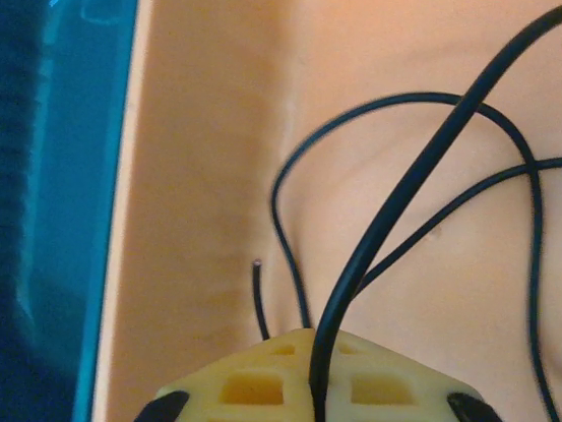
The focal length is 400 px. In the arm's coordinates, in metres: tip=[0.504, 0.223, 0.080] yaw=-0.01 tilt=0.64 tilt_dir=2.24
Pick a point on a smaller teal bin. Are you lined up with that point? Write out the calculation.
Smaller teal bin: pixel (61, 17)
Where the gripper would land if lowered vertically: (383, 302)
Offset right in the picture ≈ -0.185 m
Offset up in the picture ≈ 0.141 m
Picture right, in the arm's axes = (cos(yaw), sin(yaw)) = (cos(-0.01), sin(-0.01)) = (1.000, -0.010)
Picture up, in the arm's axes = (-sin(yaw), cos(yaw)) = (0.010, 1.000)
Move = offset right × picture right + offset up × picture up = -0.185 × (1.000, -0.010) + 0.141 × (0.010, 1.000) = (-0.184, 0.143) m
Target = tip + move = (0.504, 0.223) + (-0.184, 0.143) = (0.320, 0.366) m
Length of the move = √((-0.184)² + 0.143²) = 0.233 m
Lined up (within 0.02 m)? 0.233 ≥ 0.02, so no
